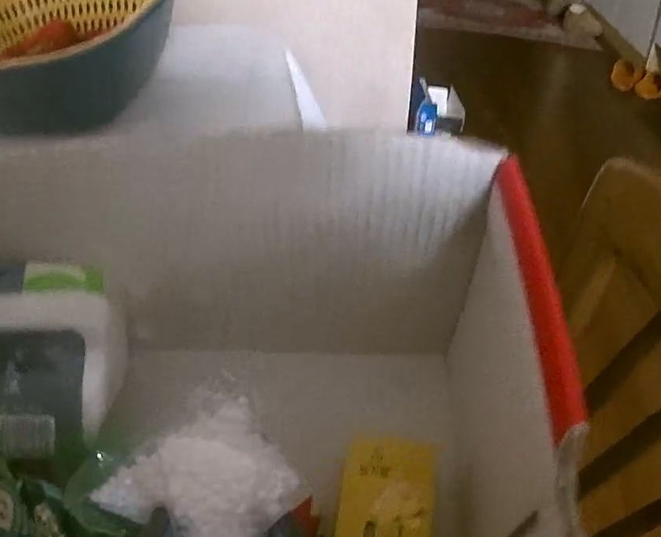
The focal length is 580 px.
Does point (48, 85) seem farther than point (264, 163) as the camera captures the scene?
Yes

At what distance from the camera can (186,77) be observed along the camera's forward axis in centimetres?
42.2

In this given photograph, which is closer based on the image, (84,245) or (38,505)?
(38,505)

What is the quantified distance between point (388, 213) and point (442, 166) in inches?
1.01

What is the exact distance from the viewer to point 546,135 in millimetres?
1763

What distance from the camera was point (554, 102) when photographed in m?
1.91

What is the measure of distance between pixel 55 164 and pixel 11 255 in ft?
0.17

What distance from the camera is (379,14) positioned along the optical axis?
3.941 feet

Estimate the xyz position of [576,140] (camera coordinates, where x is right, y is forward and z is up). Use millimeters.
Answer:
(799, 1769, 437)

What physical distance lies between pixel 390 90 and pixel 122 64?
1.08 metres

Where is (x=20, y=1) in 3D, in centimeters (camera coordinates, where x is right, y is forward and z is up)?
(-24.1, 41.1, 23.7)

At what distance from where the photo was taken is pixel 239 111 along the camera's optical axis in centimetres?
38.9

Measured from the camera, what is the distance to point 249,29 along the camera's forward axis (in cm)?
47.9

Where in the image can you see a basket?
[50, 58]

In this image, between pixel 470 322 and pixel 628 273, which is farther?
pixel 628 273

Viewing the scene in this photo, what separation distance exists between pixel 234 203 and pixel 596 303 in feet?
1.08

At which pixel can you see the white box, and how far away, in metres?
[160,201], 0.195 metres

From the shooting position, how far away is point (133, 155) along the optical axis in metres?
0.18

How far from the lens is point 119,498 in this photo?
131mm

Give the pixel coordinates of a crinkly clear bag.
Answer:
(208, 485)

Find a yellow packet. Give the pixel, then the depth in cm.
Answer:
[386, 485], 18.1 cm
